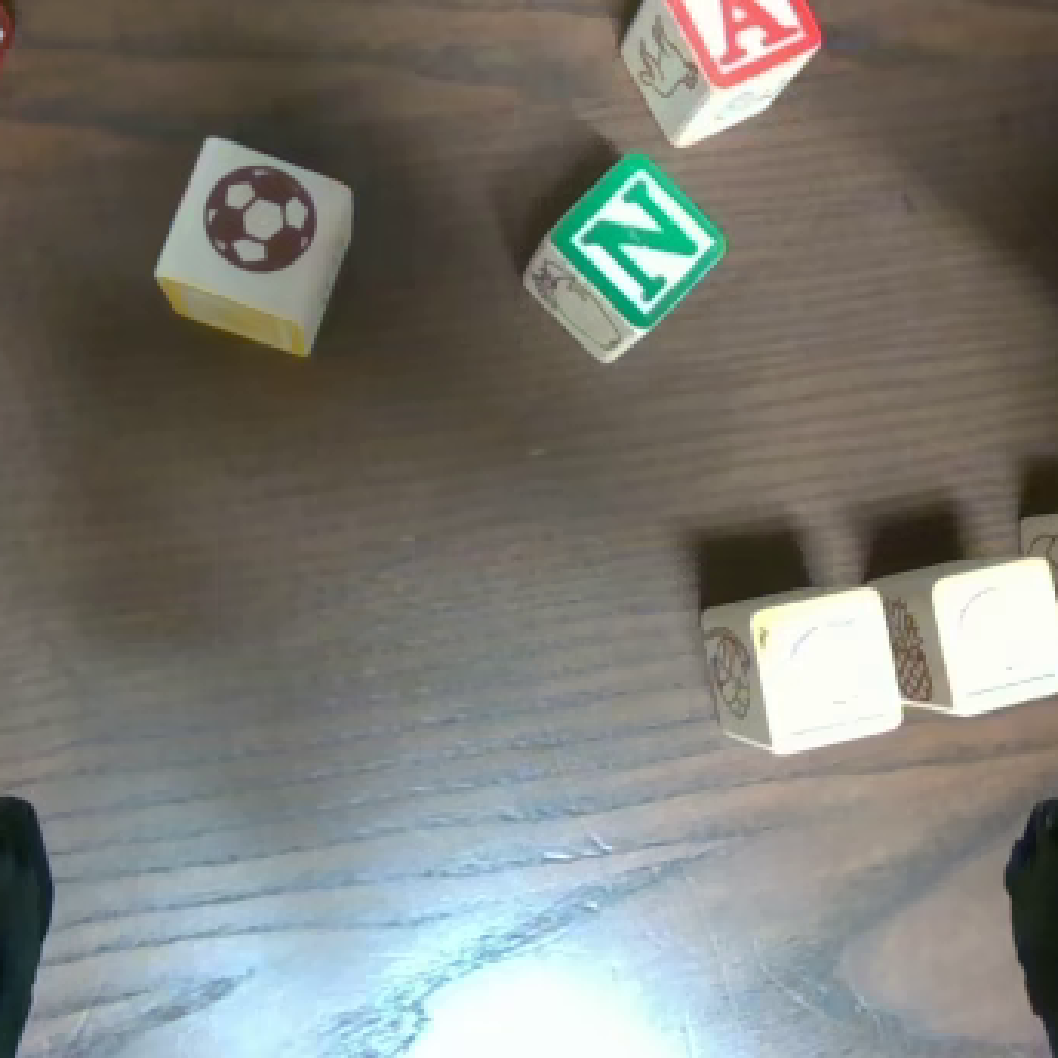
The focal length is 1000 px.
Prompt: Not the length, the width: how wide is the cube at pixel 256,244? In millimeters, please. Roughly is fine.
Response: around 32 mm

